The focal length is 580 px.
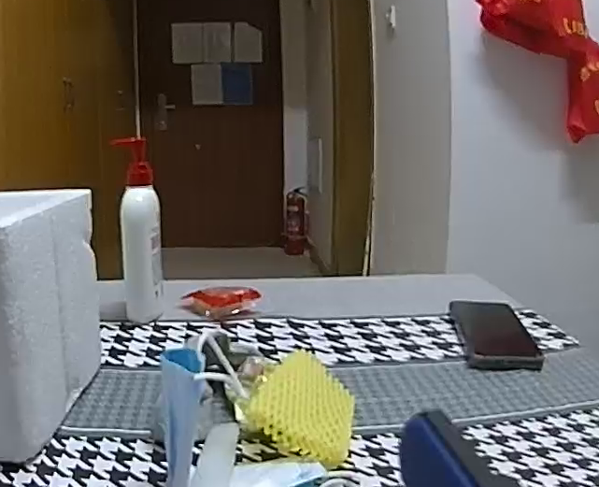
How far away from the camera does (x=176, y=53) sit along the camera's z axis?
393.1 centimetres

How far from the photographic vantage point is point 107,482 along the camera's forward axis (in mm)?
325

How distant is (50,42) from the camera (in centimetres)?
190.7

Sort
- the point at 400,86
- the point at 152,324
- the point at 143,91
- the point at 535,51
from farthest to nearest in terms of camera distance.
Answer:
the point at 143,91
the point at 400,86
the point at 535,51
the point at 152,324

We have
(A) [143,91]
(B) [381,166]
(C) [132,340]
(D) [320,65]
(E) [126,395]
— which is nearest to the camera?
(E) [126,395]

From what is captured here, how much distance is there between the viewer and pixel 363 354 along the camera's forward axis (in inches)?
21.49

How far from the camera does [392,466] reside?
363 mm

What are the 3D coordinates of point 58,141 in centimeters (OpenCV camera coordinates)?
(-92.2, -40.3, 205.5)

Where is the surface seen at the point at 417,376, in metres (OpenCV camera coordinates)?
(0.110, 0.117, 0.502)

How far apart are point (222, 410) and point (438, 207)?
4.476 ft

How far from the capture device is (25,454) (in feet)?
1.063

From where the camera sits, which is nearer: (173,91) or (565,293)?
(565,293)

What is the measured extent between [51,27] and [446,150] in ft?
4.846

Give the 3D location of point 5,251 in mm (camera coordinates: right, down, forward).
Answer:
(-167, 5, 297)

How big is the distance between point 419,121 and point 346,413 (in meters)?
1.541

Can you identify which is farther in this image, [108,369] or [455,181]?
[455,181]

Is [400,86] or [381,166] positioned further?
[381,166]

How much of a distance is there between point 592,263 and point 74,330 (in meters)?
1.709

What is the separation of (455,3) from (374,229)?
1.121 m

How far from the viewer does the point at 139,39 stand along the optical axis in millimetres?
3872

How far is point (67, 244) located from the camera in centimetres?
40.0

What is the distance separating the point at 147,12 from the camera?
12.592ft

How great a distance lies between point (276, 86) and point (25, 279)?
3.927 m
